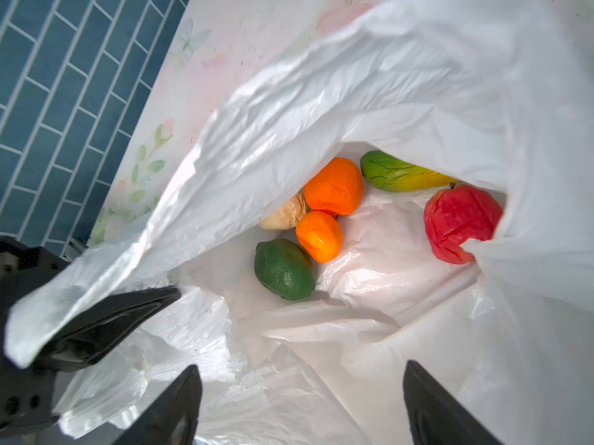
To be level with the red fruit at pixel (456, 221), the gripper must still advance 145 millimeters.
To be level with the green avocado at pixel (283, 270), the gripper must still advance 182 millimeters.
To be level with the mango at pixel (398, 175), the gripper must still advance 217 millimeters.
To be level with the cream fruit at pixel (285, 218), the gripper must still advance 229 millimeters.
The side-to-side move that centers the gripper on the cream fruit at pixel (285, 218) is 12 millimeters to the left.
Seen from the wrist camera, the green avocado at pixel (283, 270) is offset from the fingertips by 13 millimeters to the left.
The horizontal offset in the image from the tool tip to the mango at pixel (398, 175) is 118 millimeters to the right.
